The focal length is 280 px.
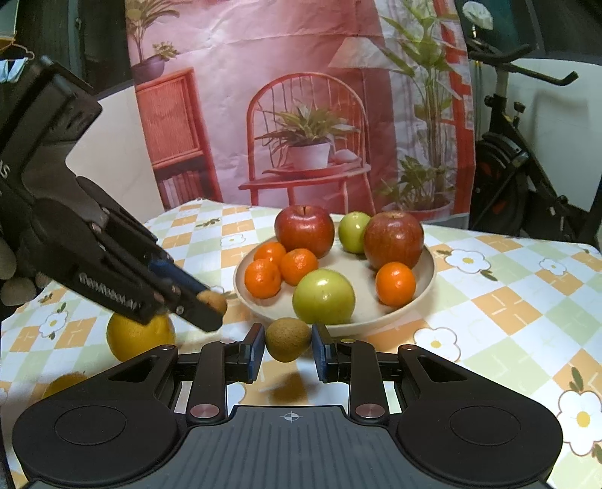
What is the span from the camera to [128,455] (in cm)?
3.8

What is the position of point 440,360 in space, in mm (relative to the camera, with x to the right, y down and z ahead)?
(49, 31, 77)

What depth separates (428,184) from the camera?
0.98 m

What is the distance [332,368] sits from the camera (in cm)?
9.7

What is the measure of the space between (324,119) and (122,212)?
2.631 ft

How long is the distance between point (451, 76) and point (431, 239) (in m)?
0.93

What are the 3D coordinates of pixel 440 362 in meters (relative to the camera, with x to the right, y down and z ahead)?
(0.048, 0.031, 0.075)

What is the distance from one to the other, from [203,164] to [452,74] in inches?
39.40

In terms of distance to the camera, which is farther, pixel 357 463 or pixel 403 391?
pixel 403 391

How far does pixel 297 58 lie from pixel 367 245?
2.562 feet

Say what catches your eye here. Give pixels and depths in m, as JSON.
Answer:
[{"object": "plate", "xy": [427, 280], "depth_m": 0.220}]

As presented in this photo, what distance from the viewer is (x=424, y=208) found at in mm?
1023

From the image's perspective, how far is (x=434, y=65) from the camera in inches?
29.47

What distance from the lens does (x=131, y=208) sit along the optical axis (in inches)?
45.21

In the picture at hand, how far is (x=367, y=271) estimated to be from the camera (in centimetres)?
27.9

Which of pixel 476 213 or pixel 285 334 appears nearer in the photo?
pixel 285 334

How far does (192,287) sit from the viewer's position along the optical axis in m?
0.21

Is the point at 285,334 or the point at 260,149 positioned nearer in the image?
the point at 285,334
